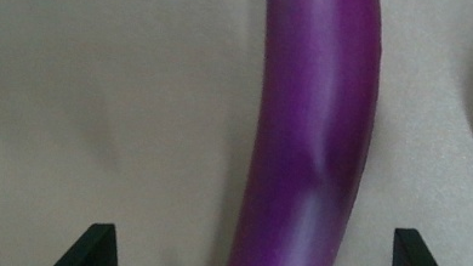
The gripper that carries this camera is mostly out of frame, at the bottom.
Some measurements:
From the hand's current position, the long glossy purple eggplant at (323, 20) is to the right.
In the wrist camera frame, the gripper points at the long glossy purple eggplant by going up.
